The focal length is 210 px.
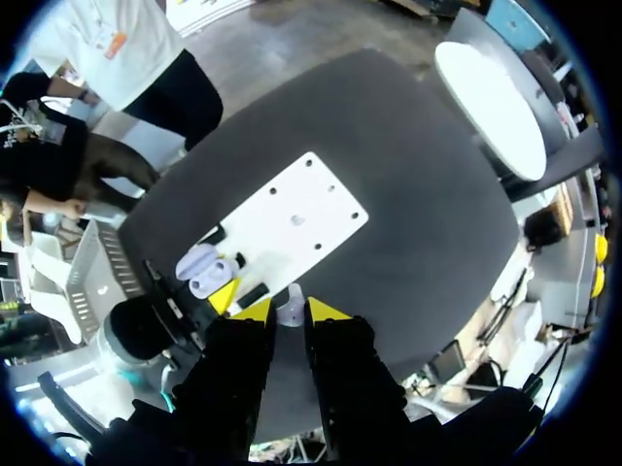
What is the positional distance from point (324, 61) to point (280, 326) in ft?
5.378

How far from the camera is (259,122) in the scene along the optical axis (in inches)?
14.76

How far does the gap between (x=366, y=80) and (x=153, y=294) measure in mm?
564

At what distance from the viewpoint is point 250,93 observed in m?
1.171

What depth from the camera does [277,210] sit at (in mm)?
346

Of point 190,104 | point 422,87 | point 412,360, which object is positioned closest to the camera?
point 412,360

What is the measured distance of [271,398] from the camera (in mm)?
311

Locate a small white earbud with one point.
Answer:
(289, 311)

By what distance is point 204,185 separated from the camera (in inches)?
14.47

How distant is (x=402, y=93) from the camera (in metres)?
0.360

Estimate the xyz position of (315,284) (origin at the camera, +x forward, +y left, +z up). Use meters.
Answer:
(0.334, -0.027, -0.097)

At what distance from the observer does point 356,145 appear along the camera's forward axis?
14.01 inches

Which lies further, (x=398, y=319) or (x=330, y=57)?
(x=330, y=57)

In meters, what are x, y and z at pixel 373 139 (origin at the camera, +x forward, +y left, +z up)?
(0.355, -0.144, 0.170)

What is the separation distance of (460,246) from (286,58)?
64.59 inches

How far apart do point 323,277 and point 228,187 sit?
0.764 feet

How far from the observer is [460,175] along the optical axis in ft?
1.091

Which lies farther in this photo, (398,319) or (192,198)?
(192,198)
